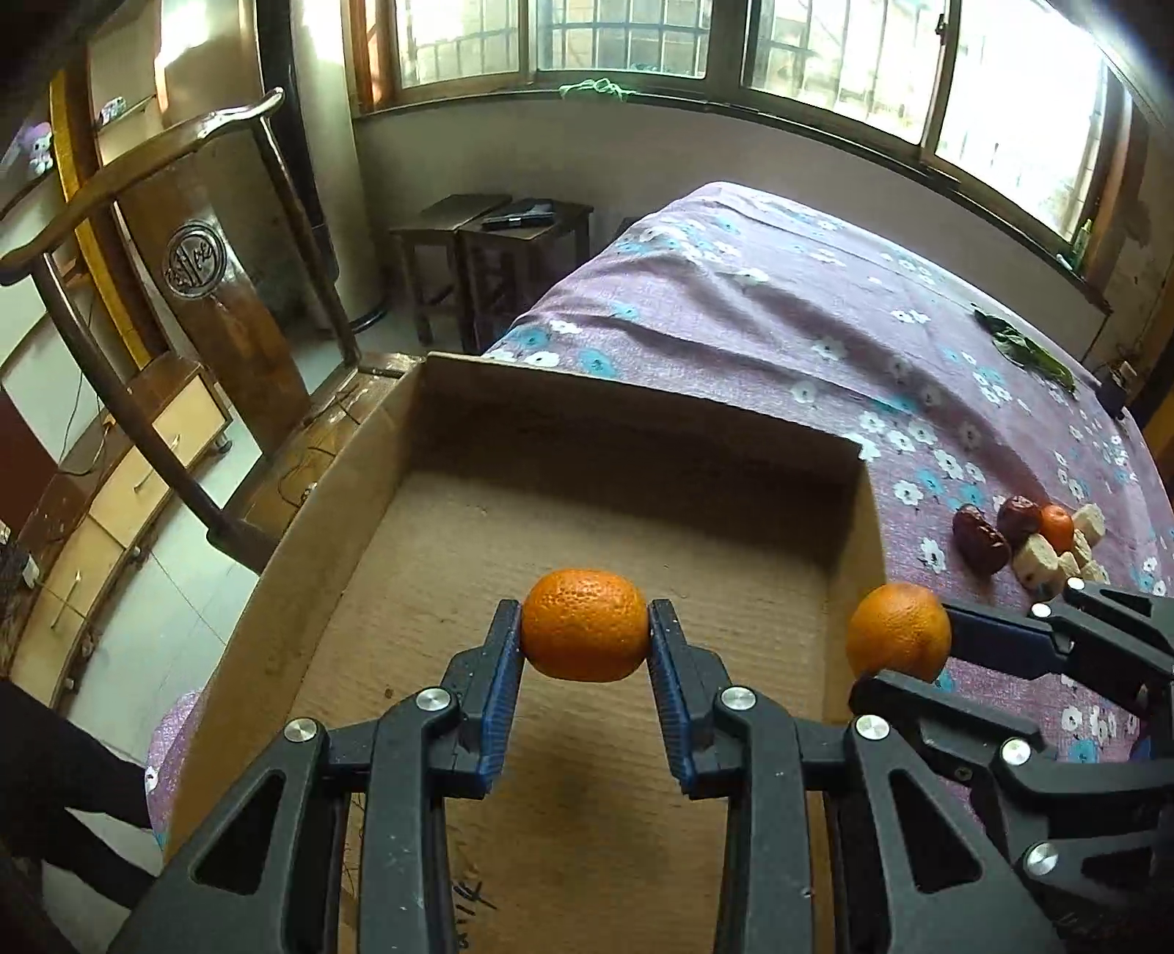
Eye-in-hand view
Input: Ignore everything else; how wide is the small orange at pixel (x=585, y=621)?
Options: 3.2 cm | 5.6 cm | 9.7 cm
Output: 3.2 cm
Input: Depth to the small orange at pixel (x=585, y=621), please.
Options: 10.4 cm | 6.0 cm | 3.5 cm | 2.0 cm
Output: 10.4 cm
Input: Identify whichever of the cardboard box and the purple flowered cloth at pixel (x=739, y=296) lies farther from the camera.
Options: the purple flowered cloth | the cardboard box
Output: the purple flowered cloth
